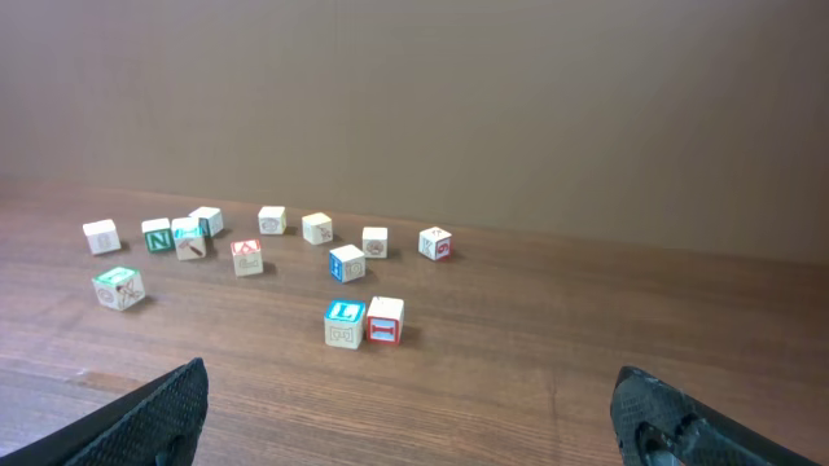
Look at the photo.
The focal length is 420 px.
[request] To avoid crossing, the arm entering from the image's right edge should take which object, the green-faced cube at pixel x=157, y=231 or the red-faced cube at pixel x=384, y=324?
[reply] the red-faced cube
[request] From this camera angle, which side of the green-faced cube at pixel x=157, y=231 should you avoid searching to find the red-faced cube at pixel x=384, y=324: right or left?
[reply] left
